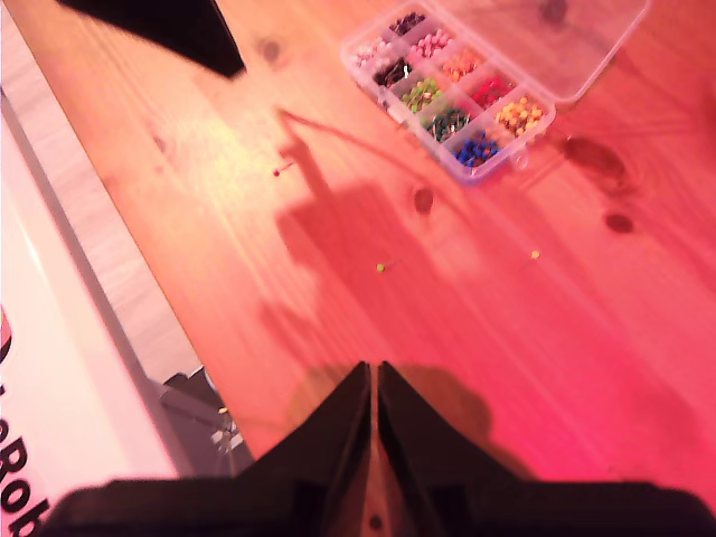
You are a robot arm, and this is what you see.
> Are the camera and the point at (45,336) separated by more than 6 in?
Yes
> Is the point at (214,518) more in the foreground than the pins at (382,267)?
Yes
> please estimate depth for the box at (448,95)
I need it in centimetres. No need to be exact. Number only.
29
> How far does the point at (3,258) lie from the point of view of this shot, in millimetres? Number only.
297
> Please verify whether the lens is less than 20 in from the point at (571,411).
Yes
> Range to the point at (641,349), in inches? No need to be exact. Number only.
9
